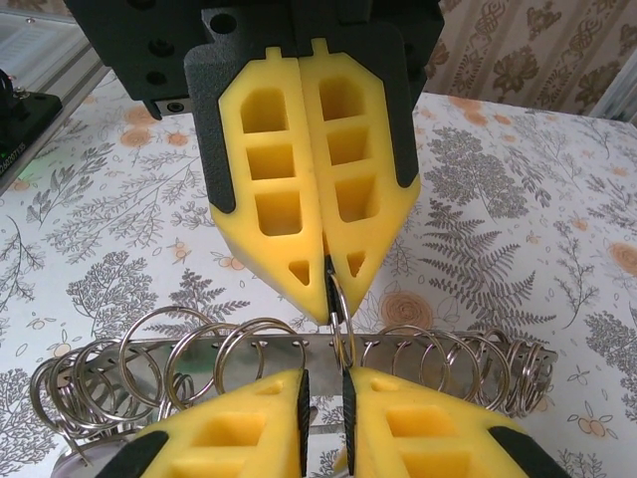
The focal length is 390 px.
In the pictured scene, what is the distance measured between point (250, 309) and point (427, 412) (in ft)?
0.686

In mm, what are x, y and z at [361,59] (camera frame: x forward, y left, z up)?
(93, -10, 43)

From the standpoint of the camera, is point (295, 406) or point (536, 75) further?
point (536, 75)

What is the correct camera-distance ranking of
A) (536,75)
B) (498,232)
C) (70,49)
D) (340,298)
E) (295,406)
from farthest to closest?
1. (536,75)
2. (70,49)
3. (498,232)
4. (340,298)
5. (295,406)

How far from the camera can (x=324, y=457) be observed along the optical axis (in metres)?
0.211

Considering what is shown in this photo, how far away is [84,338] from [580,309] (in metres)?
0.360

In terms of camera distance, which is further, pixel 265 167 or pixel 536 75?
pixel 536 75

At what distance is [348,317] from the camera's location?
93mm

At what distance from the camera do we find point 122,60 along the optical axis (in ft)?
0.347

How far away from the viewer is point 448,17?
53.3cm

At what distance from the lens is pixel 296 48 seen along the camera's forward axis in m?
0.092

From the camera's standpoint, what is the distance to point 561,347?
280 mm

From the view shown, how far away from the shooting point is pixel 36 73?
0.429 m

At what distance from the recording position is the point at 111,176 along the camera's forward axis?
0.336 meters

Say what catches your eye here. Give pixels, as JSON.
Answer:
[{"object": "metal strip", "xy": [199, 353]}, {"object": "small metal keyring", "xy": [342, 319]}]

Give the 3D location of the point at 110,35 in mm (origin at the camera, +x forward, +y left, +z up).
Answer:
(97, 53, 51)

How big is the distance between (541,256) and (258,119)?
1.071ft

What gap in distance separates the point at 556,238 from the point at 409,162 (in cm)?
33.3
